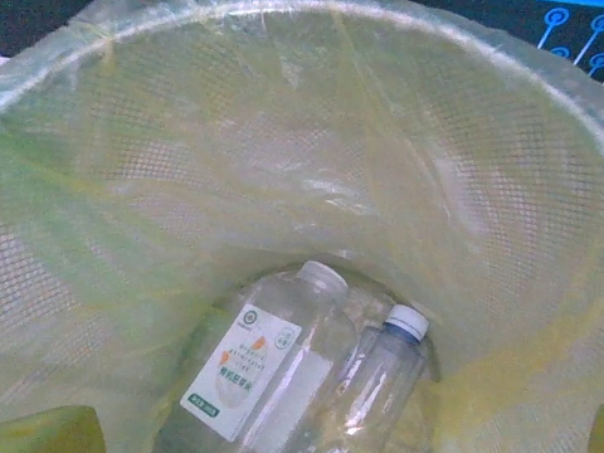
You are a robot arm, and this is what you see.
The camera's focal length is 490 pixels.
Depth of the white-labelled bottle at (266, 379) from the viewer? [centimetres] 33.4cm
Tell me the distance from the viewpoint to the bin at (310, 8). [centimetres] 18.1cm
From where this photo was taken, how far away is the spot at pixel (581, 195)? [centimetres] 17.1cm
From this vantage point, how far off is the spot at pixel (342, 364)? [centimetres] 36.1cm
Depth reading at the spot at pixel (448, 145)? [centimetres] 21.6cm
